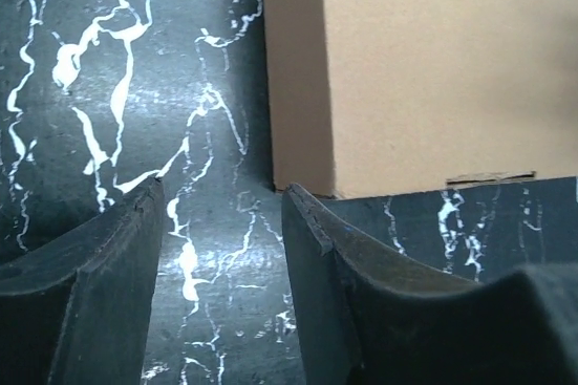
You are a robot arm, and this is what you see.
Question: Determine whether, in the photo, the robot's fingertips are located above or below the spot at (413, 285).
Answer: In the photo, the robot's fingertips are above the spot at (413, 285).

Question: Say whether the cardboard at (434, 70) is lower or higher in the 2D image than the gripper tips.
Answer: The cardboard at (434, 70) is higher in the 2D image.

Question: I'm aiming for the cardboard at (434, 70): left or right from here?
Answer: Hmm, right.

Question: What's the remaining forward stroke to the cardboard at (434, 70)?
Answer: It's 8 cm.

